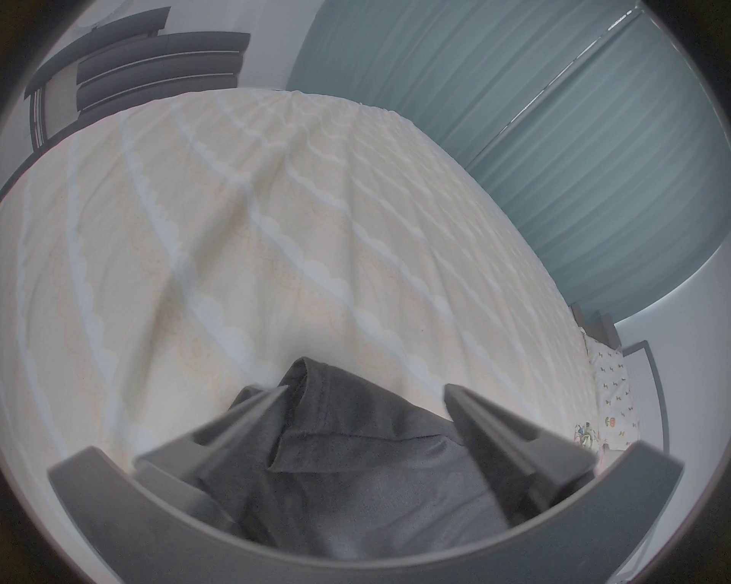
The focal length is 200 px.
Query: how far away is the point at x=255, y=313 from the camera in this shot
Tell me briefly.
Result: That's 11.1 centimeters.
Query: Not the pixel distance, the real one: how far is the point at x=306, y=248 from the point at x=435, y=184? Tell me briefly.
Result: Roughly 37.7 centimeters in a straight line.
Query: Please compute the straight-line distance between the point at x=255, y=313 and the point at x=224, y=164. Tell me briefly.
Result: I get 15.5 centimeters.
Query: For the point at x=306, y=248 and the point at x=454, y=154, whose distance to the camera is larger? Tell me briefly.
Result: Probably the point at x=454, y=154.
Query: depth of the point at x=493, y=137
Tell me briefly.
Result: The camera is 80.7 centimeters from the point at x=493, y=137.
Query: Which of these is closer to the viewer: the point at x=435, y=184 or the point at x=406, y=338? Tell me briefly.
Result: That's the point at x=406, y=338.
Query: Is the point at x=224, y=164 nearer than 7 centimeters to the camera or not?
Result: nope
